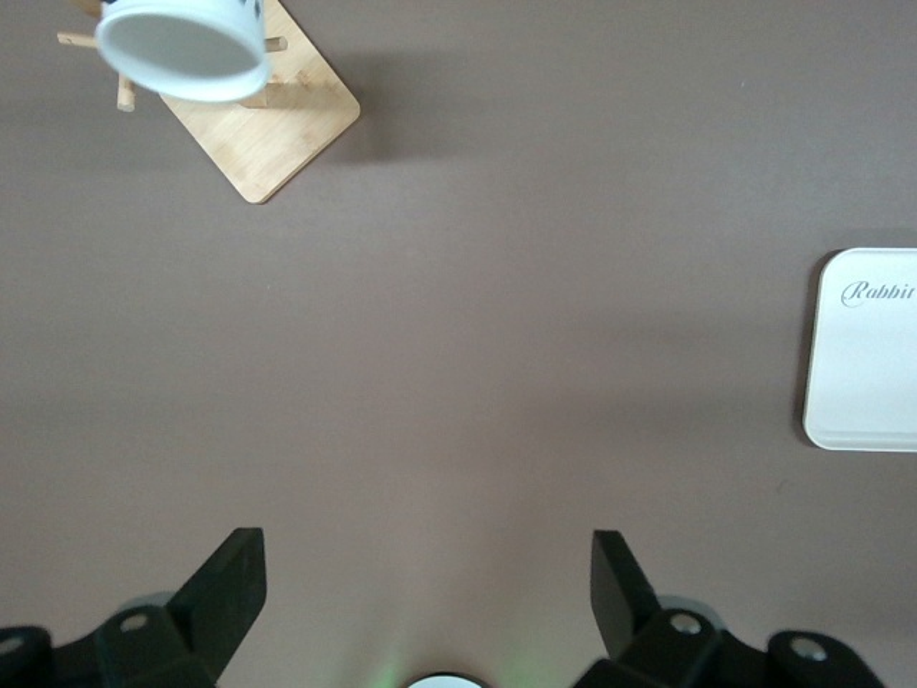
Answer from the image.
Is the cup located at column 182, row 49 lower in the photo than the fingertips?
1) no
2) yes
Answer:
1)
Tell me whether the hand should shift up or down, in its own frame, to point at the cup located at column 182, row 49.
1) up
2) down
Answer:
1)
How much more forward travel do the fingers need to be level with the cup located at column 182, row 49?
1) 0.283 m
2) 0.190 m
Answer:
2)
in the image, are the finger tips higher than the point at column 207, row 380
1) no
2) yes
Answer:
1)
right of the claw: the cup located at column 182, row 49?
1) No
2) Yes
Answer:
1)
